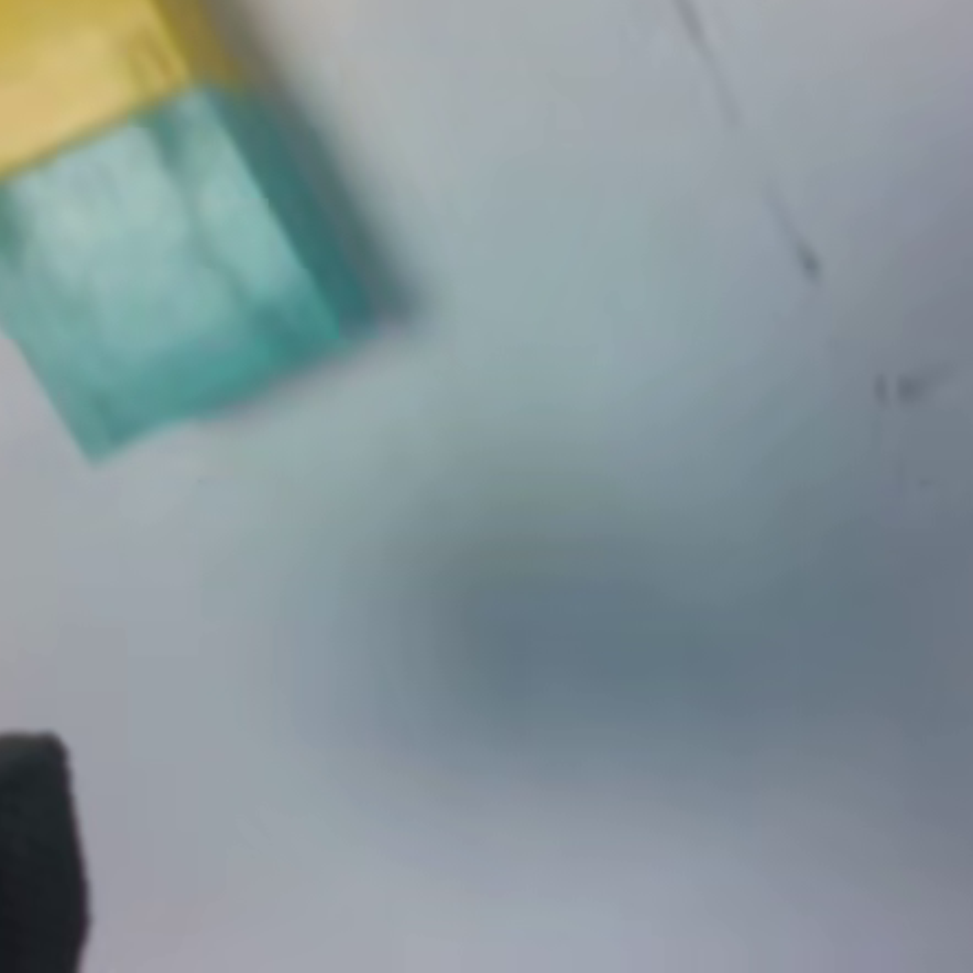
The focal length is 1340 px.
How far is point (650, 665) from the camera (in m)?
0.218
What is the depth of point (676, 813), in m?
0.224
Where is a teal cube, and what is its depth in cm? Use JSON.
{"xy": [164, 269], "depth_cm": 17.3}
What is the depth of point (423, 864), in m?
0.226
